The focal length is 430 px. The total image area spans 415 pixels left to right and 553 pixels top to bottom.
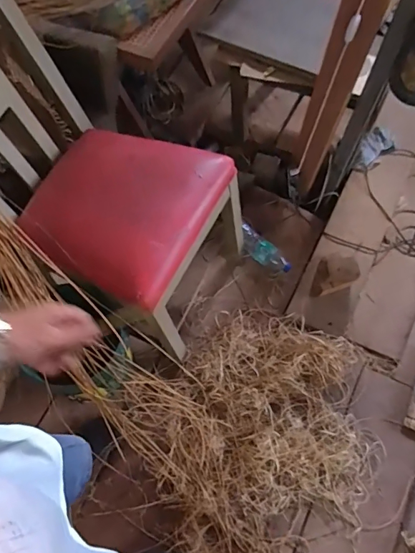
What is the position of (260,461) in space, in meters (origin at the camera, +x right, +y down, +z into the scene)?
(0.155, 0.545, 1.179)

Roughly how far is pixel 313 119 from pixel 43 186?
850 millimetres

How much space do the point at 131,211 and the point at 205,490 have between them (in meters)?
0.799

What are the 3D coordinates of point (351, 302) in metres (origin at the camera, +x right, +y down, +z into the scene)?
(0.490, 0.105, 1.477)

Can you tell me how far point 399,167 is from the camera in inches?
65.52

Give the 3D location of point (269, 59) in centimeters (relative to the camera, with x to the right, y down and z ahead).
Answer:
(17.9, -62.3, 138.9)

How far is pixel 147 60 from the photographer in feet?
4.489

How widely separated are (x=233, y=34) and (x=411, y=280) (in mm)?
963

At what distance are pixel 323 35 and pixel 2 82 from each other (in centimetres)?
86.7

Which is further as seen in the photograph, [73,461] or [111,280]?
[111,280]

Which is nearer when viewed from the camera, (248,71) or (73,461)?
(73,461)

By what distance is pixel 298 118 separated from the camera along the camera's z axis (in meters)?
1.794

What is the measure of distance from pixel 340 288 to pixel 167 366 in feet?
2.048

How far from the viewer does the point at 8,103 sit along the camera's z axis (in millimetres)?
1121

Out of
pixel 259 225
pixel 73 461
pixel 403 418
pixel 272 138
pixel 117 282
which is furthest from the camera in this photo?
pixel 272 138

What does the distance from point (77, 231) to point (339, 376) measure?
876 millimetres

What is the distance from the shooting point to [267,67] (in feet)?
4.593

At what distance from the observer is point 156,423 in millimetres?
1220

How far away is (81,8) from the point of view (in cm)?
131.2

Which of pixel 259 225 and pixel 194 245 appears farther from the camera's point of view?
pixel 259 225

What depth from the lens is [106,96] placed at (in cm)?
135.0

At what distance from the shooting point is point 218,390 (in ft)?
4.209

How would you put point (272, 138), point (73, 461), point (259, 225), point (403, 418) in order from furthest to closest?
point (272, 138)
point (259, 225)
point (403, 418)
point (73, 461)
